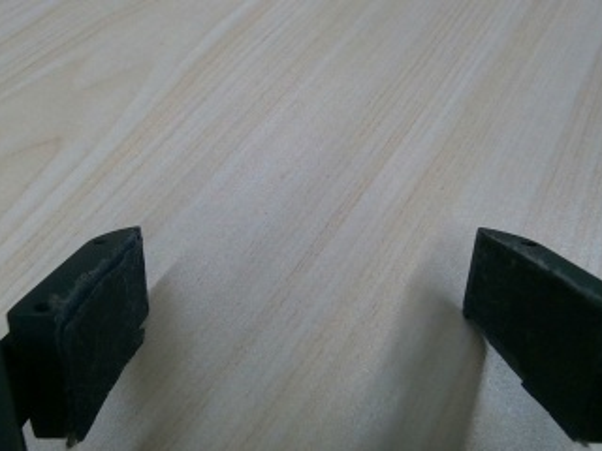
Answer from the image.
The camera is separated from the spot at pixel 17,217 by 113mm.
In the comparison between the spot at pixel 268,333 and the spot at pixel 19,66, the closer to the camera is the spot at pixel 268,333.
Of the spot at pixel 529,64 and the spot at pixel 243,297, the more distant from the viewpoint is the spot at pixel 529,64.
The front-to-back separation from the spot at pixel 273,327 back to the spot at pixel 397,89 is 41mm.
